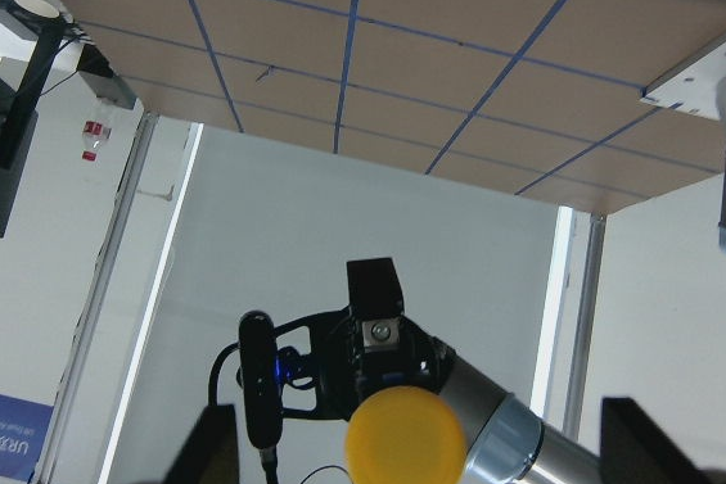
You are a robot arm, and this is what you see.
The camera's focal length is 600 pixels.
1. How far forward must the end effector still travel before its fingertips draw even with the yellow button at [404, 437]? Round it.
~5 inches
